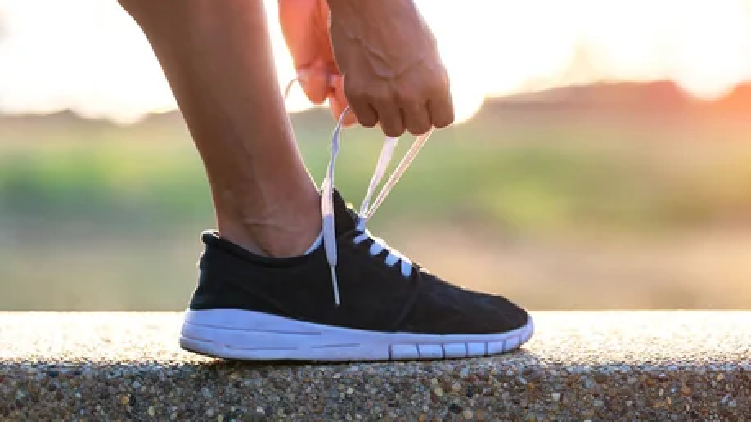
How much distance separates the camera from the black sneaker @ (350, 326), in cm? roughly 152 cm
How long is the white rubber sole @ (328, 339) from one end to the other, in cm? roughly 27 cm
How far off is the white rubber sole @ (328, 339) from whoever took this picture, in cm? roughly 151 cm
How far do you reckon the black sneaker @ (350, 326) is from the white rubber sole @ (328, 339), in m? roughly 0.02 m
